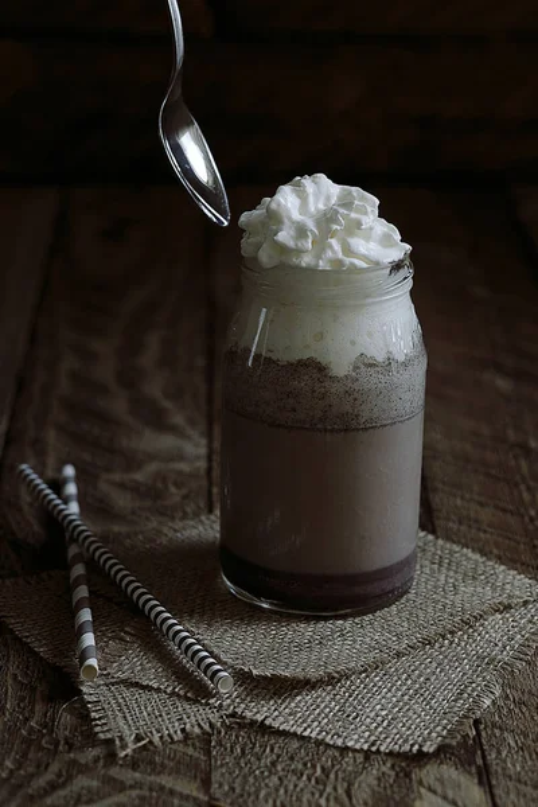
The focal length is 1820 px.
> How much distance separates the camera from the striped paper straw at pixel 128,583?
approx. 71.7 cm
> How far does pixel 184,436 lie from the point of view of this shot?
approx. 89.4 cm
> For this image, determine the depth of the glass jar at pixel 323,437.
approx. 68.7 cm
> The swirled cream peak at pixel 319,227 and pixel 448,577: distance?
approx. 16.3 cm
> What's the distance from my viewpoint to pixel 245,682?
approx. 66.6 cm
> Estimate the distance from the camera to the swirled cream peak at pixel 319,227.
approx. 66.8 cm
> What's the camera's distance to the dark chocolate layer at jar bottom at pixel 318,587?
approx. 70.7 cm
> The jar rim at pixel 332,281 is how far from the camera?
approx. 66.7 cm
